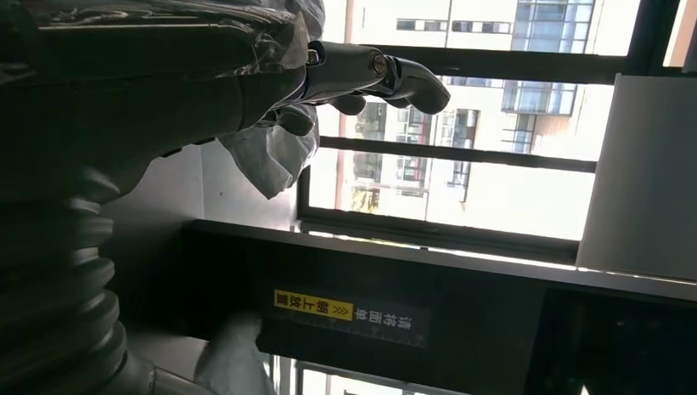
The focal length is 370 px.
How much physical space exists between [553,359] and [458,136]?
2178 millimetres

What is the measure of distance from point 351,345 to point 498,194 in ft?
7.282

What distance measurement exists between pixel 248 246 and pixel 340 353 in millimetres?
164

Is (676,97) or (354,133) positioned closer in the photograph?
(676,97)

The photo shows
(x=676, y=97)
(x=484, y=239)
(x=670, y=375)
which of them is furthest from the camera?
(x=484, y=239)

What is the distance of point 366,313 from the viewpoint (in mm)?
403

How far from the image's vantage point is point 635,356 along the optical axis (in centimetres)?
34.3

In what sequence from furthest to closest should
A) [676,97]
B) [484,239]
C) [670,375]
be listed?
[484,239] → [676,97] → [670,375]

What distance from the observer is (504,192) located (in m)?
2.384

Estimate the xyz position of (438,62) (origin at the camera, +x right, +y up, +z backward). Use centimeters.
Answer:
(56.0, 84.0, -227.1)

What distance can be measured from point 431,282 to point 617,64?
2329mm

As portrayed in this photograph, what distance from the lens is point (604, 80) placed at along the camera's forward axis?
6.742 feet

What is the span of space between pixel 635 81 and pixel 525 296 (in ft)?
6.709

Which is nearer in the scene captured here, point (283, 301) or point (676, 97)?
point (283, 301)

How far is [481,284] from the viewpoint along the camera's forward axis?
367 millimetres

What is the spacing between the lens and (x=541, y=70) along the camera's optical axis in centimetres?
213.5

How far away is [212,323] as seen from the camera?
460 mm

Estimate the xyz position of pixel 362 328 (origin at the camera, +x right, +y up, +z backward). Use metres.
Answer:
(0.016, -0.147, -0.409)

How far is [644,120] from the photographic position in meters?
1.802

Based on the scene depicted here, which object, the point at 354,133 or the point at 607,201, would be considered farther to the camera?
the point at 354,133

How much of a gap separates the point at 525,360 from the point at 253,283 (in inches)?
12.12

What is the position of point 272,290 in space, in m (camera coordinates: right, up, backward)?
(-0.088, -0.108, -0.428)

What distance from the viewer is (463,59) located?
87.83 inches
